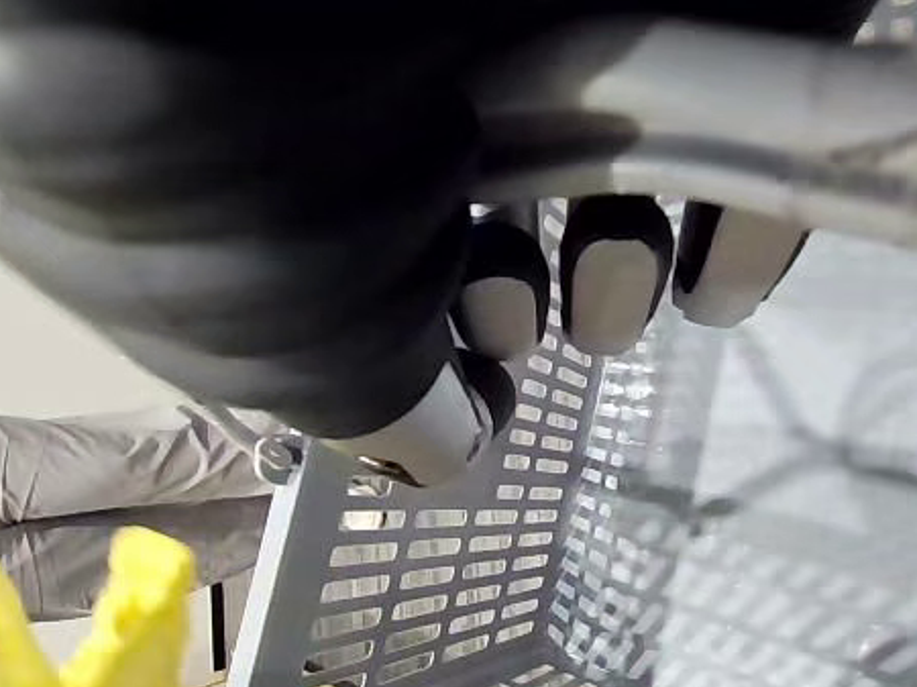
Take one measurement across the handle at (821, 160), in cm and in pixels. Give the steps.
Actual size ~ 1.6 cm
Edges: (819, 227), (827, 46)
Size in pixels = sqrt((827 - 819)**2 + (227 - 46)**2) = 181 px
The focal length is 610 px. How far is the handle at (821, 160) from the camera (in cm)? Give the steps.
Distance = focal length * actual size / size in pixels = 610 * 1.6 / 181 = 5.4 cm
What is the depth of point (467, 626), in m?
0.303
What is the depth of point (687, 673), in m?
0.311
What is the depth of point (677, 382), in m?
0.331
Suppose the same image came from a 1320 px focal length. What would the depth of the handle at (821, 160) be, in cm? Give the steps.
Distance = focal length * actual size / size in pixels = 1320 * 1.6 / 181 = 11.7 cm
